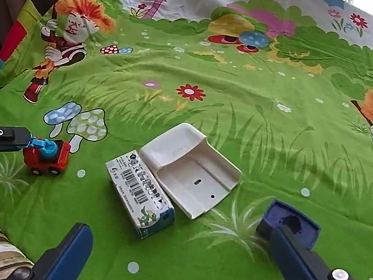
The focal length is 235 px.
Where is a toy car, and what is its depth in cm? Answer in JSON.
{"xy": [46, 157], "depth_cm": 21.6}
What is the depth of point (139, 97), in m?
0.297
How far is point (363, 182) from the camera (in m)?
0.214
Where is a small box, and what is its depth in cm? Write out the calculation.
Pixel: (140, 190)
Endpoints: (122, 201), (158, 183)
Size in the image = sqrt((158 - 122)^2 + (201 - 183)^2) = 40 px
Actual size ≈ 3.3 cm
Depth = focal length * actual size / size in the image = 235 * 3.3 / 40 = 19.4 cm
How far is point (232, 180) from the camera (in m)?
0.216
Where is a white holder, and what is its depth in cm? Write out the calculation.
Pixel: (192, 169)
Endpoints: (160, 134), (221, 201)
Size in the image = sqrt((221 - 160)^2 + (201 - 134)^2) = 91 px
Actual size ≈ 8.5 cm
Depth = focal length * actual size / size in the image = 235 * 8.5 / 91 = 22.0 cm
